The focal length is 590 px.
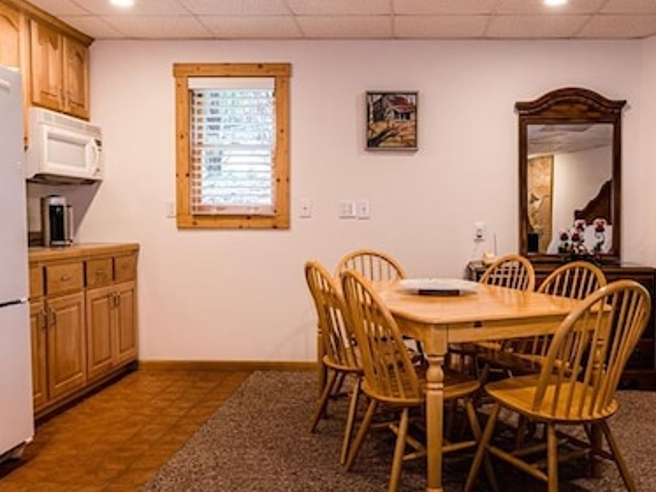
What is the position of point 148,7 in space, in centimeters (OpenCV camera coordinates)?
(-109, -147, 380)

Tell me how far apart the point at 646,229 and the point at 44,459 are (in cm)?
402

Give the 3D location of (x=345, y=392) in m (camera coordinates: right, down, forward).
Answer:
(0.12, 0.92, 3.69)

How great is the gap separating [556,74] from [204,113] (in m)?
2.63

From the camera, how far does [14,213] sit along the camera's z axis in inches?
111

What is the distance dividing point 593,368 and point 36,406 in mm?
2884

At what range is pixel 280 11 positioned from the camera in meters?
3.80

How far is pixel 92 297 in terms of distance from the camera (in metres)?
3.96

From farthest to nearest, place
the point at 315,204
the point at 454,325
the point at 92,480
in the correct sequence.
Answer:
the point at 315,204
the point at 92,480
the point at 454,325

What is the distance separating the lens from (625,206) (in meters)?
4.23

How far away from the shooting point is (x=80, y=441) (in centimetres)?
318

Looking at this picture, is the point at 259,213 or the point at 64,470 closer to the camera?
the point at 64,470

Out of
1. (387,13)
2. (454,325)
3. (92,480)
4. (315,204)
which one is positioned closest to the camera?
(454,325)

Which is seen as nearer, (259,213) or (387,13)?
(387,13)

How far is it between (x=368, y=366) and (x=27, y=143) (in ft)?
8.80

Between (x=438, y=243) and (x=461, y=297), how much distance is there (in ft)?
5.29

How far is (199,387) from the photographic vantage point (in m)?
4.15

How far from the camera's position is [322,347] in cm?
320

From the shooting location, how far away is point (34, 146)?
383cm

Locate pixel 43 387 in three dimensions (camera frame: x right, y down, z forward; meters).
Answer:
(-1.57, 0.79, 3.45)

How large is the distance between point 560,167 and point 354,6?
1.88m

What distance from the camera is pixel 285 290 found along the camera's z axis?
14.8 ft

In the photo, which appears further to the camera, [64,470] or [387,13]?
[387,13]
